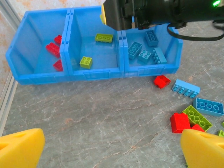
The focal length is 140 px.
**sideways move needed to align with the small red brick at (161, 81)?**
5.4in to the right.

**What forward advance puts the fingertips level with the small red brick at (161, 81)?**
11.0in.

